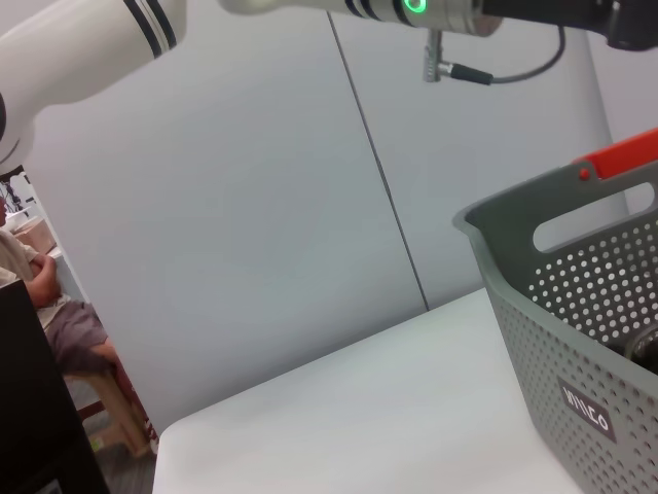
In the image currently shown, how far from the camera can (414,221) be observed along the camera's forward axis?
79.9 cm

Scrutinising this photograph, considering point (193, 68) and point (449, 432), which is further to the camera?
point (193, 68)

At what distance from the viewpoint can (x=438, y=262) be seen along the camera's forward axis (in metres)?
0.820

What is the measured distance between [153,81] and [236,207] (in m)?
0.169

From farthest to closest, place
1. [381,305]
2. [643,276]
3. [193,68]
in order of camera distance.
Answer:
1. [381,305]
2. [193,68]
3. [643,276]

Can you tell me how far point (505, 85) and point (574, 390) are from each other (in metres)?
0.492

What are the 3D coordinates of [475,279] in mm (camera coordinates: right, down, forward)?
(188, 38, 835)

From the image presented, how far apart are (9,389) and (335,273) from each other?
40.7 centimetres

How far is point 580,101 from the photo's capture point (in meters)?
0.788

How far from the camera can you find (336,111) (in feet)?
2.444

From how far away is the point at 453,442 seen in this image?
54.4 centimetres

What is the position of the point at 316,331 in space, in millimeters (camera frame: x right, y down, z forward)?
(-25, 107, 818)

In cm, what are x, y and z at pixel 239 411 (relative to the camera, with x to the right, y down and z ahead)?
(-11.5, 19.2, 75.0)

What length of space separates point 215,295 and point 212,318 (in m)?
0.030

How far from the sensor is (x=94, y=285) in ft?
2.493

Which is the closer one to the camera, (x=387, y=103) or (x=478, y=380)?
(x=478, y=380)

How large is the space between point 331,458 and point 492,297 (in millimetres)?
239

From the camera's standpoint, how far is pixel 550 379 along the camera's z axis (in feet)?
1.341

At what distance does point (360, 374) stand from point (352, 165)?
252 millimetres

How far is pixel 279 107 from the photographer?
733mm

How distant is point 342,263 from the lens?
799 mm

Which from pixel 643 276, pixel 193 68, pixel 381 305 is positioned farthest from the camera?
pixel 381 305

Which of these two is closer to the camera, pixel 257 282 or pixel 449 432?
pixel 449 432
